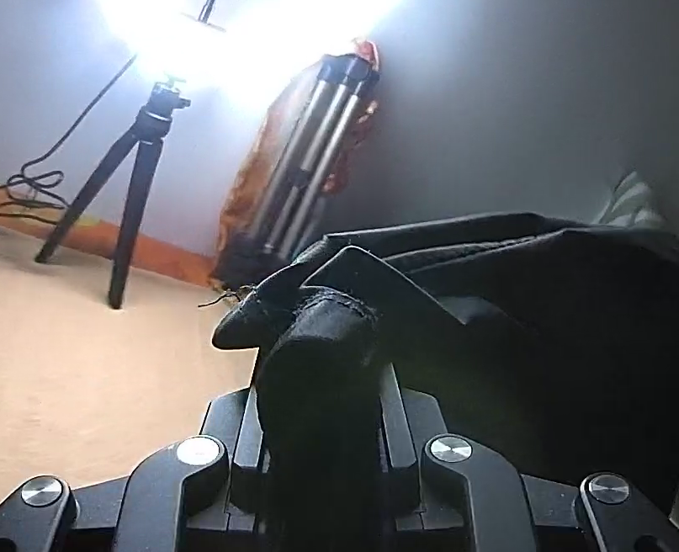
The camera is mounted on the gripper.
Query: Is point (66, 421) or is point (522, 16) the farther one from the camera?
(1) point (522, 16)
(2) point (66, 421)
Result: 1
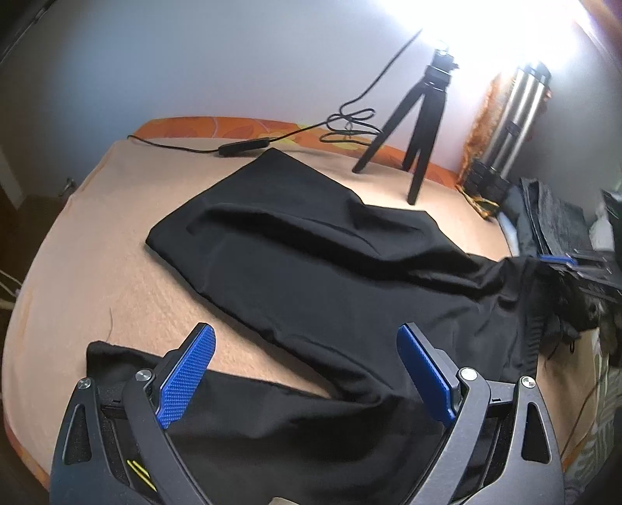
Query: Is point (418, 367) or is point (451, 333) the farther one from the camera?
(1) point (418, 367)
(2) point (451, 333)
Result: 2
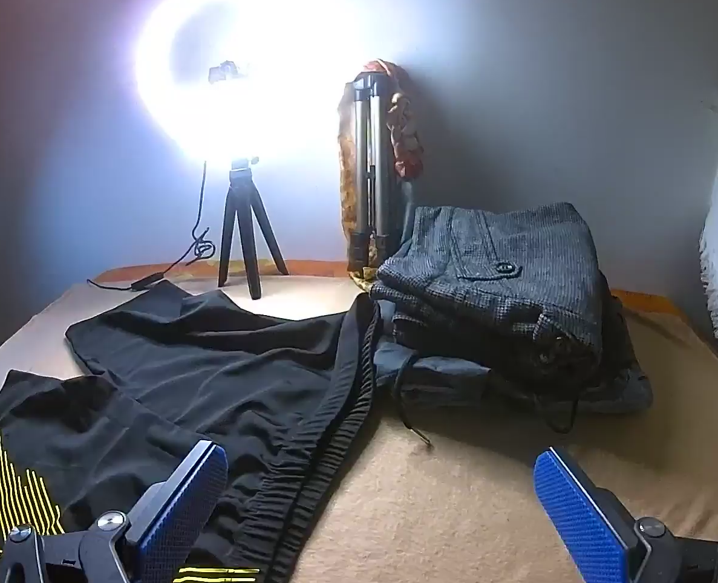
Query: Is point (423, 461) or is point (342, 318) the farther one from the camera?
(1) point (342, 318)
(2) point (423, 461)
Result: 1
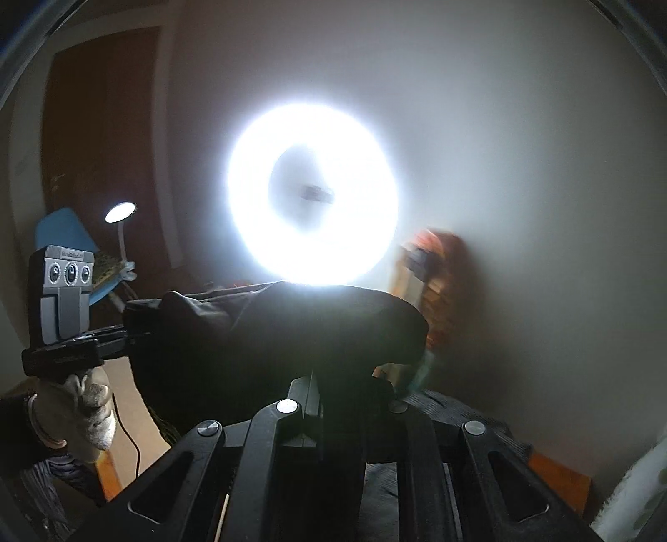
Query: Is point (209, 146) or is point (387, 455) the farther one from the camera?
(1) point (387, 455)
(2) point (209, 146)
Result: 2
